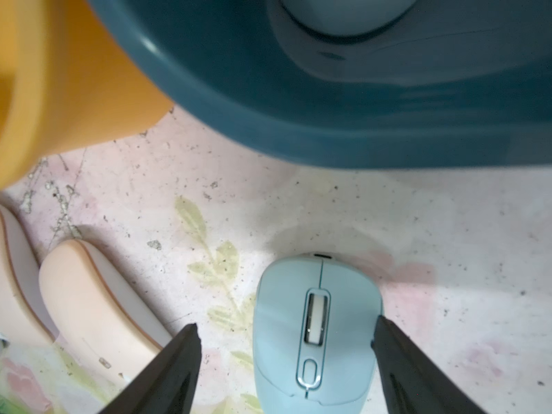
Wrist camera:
[request] Which one is farther, camera-wise: the spot at pixel (143, 138) or the spot at pixel (441, 51)?
[reply] spot at pixel (143, 138)
[request] i need the depth for the spot at pixel (466, 238)
(Unit: cm) A rough figure will do. Digits only.
[reply] 10
[request] Estimate the true distance between the spot at pixel (469, 386) and the spot at pixel (441, 51). (Unit: cm) A rough figure will do. Digits only.
[reply] 15
[request] From the camera's point of view, is the spot at pixel (348, 20) more than 4cm away?
[reply] yep
[request] Guess how far the spot at pixel (395, 373) is from the lens. (Unit: cm) A rough figure will do. Digits only.
[reply] 8
[request] Would the spot at pixel (196, 204) be more than 5cm from the camera in this shot?
[reply] yep
